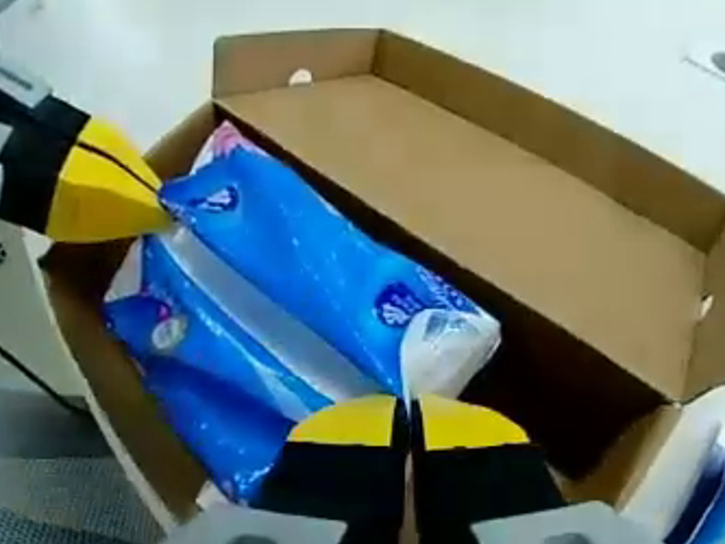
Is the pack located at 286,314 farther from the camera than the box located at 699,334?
no

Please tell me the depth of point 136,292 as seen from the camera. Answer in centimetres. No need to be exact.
Depth: 17 centimetres.

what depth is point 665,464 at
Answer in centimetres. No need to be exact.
19 centimetres from the camera.

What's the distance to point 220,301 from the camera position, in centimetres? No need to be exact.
Roughly 15 centimetres from the viewpoint.

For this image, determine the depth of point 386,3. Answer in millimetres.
Depth: 446 millimetres.

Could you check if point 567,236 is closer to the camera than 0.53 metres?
yes

